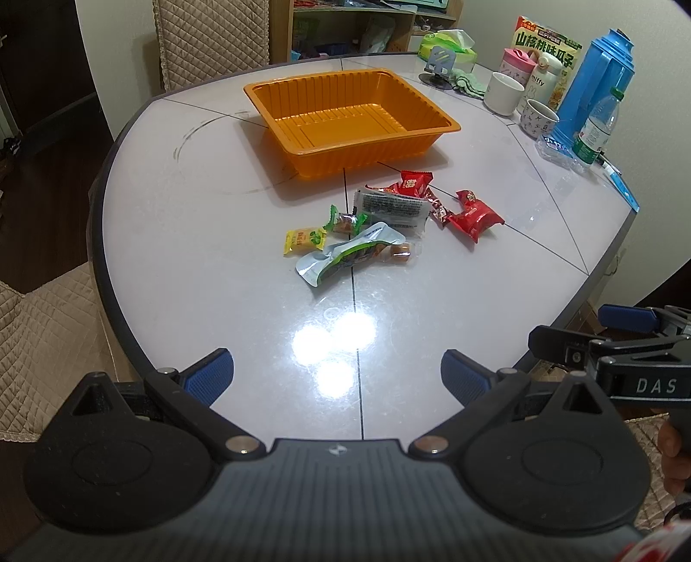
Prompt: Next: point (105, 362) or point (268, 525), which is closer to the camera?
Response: point (268, 525)

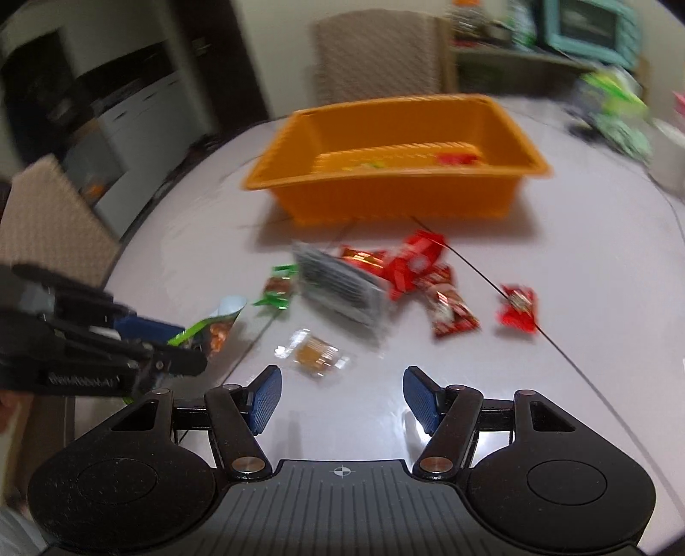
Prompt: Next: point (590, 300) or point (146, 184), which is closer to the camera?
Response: point (590, 300)

